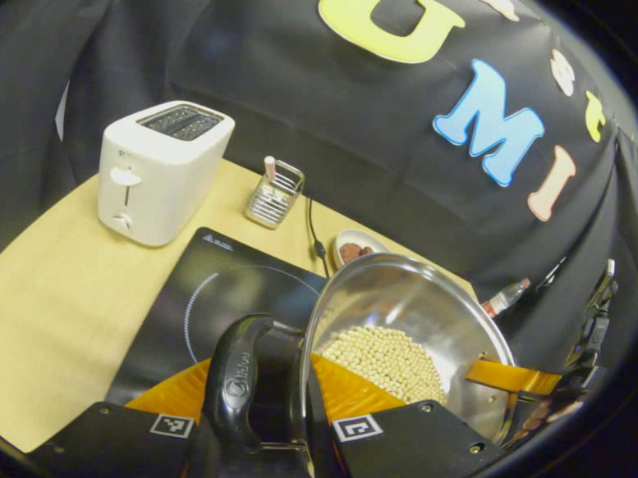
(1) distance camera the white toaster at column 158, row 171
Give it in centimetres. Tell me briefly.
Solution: From the lens, the white toaster at column 158, row 171 is about 24.5 centimetres away.
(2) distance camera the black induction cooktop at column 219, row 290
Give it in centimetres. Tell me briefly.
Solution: From the lens, the black induction cooktop at column 219, row 290 is about 29.0 centimetres away.
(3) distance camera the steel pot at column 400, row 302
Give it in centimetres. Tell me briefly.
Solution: From the lens, the steel pot at column 400, row 302 is about 27.5 centimetres away.
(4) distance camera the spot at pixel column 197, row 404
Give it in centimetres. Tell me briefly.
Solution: From the lens, the spot at pixel column 197, row 404 is about 7.8 centimetres away.
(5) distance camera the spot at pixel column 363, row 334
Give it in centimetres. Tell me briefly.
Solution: From the lens, the spot at pixel column 363, row 334 is about 24.9 centimetres away.
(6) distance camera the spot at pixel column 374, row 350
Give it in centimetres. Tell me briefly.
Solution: From the lens, the spot at pixel column 374, row 350 is about 24.2 centimetres away.
